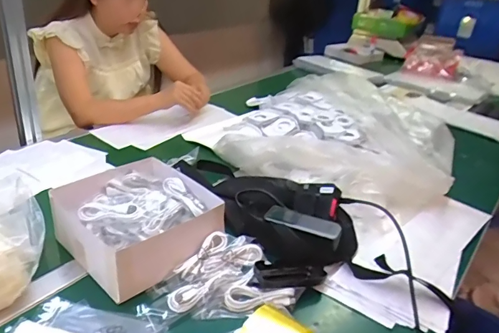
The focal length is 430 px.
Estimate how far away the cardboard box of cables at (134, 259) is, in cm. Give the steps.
Edge pixels: (85, 270), (196, 181)
Physical size ≈ 23.3 cm
Size in the image = √((196 − 85)² + (270 − 181)²) = 142 px
Depth = focal length × physical size ÷ size in the image = 430 × 23.3 ÷ 142 = 70.6 cm
